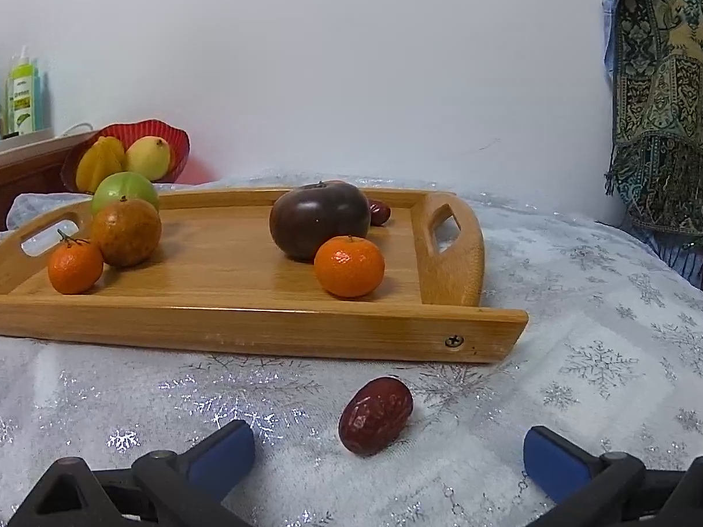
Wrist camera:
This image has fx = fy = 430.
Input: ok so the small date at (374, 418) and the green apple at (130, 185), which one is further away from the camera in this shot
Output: The green apple.
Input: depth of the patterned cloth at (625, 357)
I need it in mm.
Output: 211 millimeters.
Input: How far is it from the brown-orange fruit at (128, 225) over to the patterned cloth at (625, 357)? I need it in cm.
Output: 31.7 centimeters.
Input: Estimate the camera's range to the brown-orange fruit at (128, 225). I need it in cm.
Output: 24.2 centimeters.
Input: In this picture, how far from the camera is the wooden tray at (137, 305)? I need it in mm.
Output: 179 millimeters.
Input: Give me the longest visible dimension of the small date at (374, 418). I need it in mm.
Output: 31 millimeters.
